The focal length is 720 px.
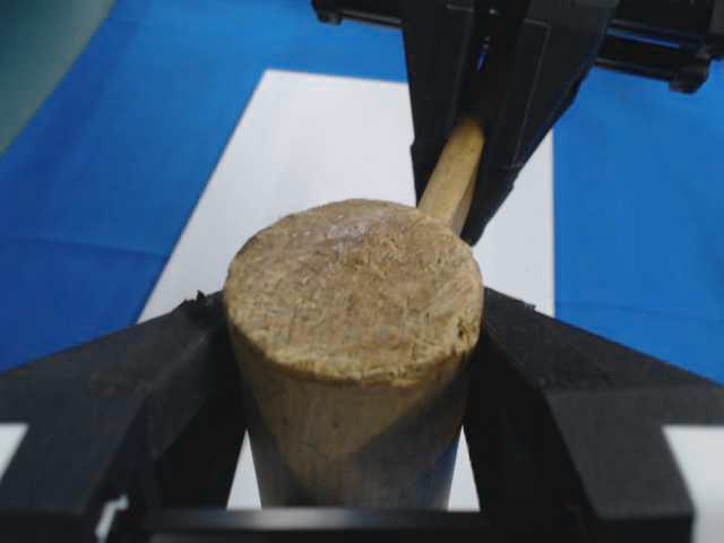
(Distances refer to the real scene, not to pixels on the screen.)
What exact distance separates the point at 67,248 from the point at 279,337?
0.364 meters

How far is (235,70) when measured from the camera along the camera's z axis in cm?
57.0

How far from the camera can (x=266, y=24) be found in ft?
2.038

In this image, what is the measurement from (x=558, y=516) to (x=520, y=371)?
0.021m

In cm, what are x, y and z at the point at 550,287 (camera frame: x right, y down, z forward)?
(11.2, 1.1, 40.4)

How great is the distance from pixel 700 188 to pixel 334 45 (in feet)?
0.996

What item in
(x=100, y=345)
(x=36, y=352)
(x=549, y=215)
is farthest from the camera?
(x=549, y=215)

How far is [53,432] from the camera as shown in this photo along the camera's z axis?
9.0cm

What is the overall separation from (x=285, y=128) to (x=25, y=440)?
43.9 cm

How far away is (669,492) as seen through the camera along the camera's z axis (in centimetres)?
7.5

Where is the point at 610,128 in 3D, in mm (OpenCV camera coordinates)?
(186, -100, 514)

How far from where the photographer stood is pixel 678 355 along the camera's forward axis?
1.233ft

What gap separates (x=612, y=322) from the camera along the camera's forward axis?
39.1 centimetres

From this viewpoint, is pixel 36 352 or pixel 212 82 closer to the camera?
pixel 36 352

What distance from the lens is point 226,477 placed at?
0.131m

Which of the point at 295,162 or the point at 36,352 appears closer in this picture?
the point at 36,352

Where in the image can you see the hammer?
[353,341]

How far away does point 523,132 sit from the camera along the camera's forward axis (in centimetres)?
19.5
